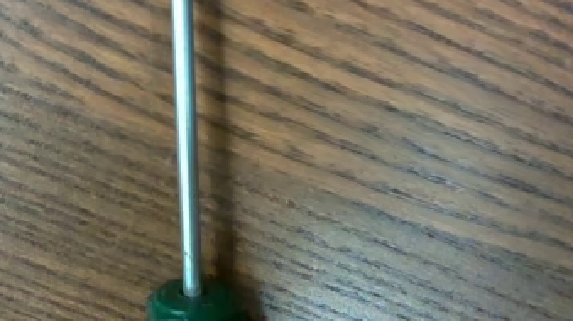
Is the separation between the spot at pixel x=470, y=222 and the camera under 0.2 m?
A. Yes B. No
A.
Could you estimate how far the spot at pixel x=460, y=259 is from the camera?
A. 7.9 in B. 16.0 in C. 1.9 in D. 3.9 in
D.
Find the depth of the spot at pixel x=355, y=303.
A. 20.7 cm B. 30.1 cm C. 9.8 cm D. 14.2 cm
C.
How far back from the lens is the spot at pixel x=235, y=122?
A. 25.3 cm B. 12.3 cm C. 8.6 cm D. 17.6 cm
C.
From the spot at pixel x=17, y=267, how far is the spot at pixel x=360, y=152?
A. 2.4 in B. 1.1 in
A.
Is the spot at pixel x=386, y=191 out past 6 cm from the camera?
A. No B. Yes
B.
